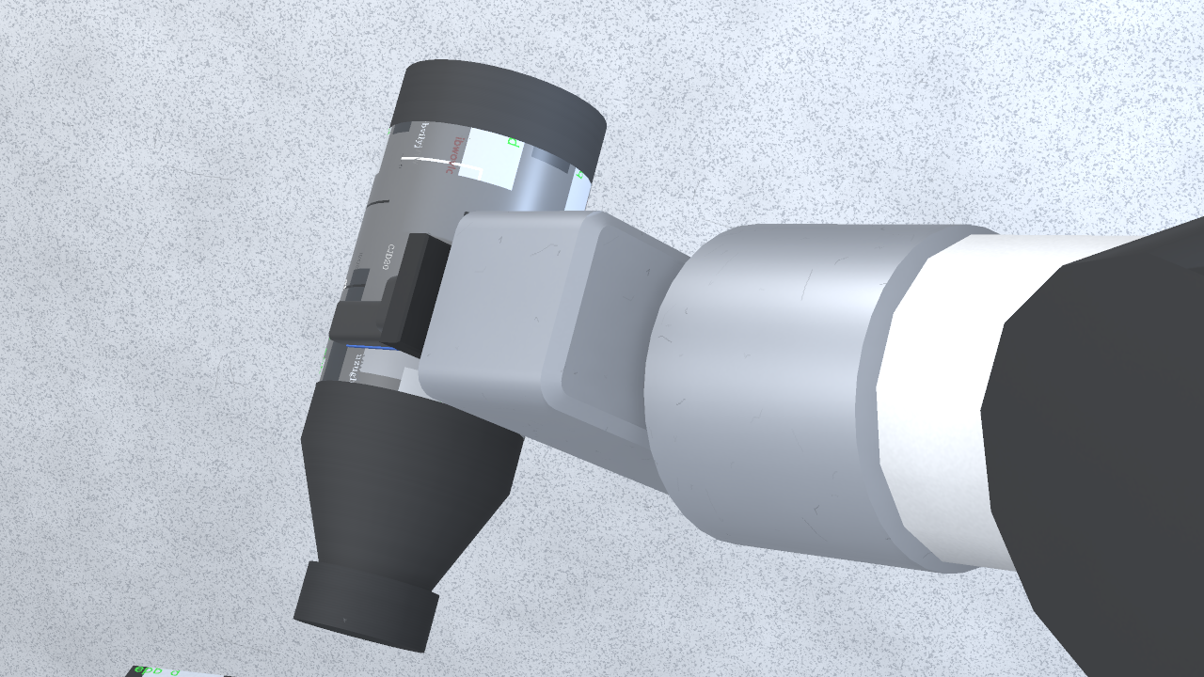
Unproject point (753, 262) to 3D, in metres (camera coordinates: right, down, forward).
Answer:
(0.028, -0.014, 0.402)

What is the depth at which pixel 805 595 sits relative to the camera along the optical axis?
1.070 meters

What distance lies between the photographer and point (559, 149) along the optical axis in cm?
49.0

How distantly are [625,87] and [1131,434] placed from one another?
681 mm

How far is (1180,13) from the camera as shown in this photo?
0.897 metres

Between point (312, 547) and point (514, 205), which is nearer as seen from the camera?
point (514, 205)

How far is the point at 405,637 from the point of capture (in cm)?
47.6

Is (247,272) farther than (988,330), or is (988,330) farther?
(247,272)

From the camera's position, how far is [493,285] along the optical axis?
16.27 inches

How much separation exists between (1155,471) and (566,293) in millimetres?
121

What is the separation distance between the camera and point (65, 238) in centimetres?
112.0

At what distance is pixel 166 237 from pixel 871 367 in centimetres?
77.6

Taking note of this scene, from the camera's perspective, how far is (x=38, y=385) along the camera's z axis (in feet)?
3.823

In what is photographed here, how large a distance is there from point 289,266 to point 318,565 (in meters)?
0.618

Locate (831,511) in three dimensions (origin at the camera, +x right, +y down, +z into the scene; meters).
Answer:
(0.040, 0.030, 0.385)

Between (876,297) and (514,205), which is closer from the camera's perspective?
(876,297)

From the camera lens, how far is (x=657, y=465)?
1.345 feet
